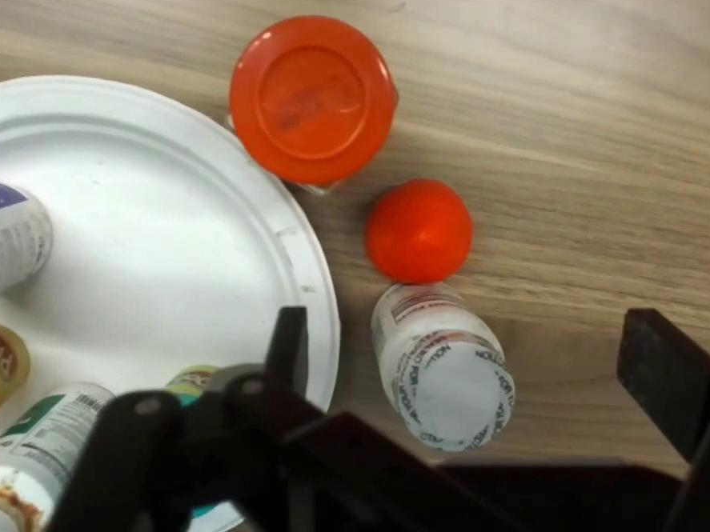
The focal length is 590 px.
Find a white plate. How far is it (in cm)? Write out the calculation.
Position in the image: (187, 249)
Edges: (22, 79), (108, 388)
Apparent size = sqrt((108 - 22)^2 + (388 - 79)^2) = 321 px
Actual size ≈ 14.1 cm
Depth = focal length * actual size / apparent size = 590 * 14.1 / 321 = 25.9 cm
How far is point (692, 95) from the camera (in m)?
0.266
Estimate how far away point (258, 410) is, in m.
0.108
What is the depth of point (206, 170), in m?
0.243
